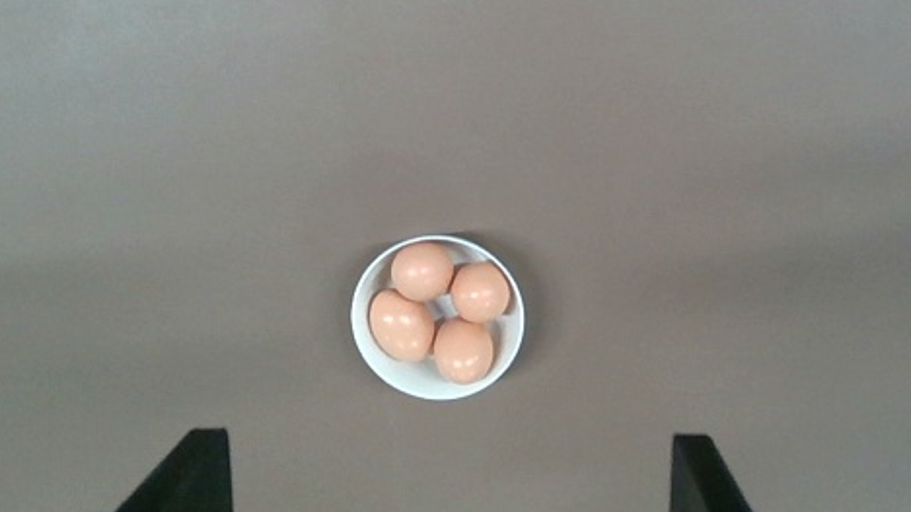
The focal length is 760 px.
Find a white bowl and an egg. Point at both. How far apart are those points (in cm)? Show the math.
White bowl: at (417, 378), depth ≈ 53.2 cm
Egg: at (466, 343), depth ≈ 51.5 cm
Gap in the image plane ≈ 4.6 cm
Depth gap = 53.2 - 51.5 = 1.7 cm
Distance = √(gap in the image plane² + depth gap²) = √(4.6² + 1.7²) = 4.9 cm
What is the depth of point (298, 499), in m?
0.594
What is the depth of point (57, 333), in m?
0.572
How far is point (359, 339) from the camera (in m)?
0.525
